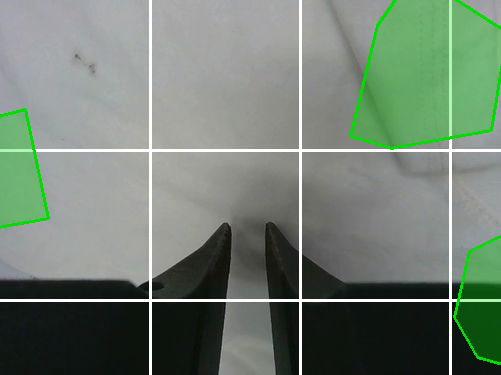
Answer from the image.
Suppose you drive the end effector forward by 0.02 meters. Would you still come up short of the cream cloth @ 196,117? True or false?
true
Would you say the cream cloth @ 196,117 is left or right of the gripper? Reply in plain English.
To reach the cream cloth @ 196,117, the hand has to go left.
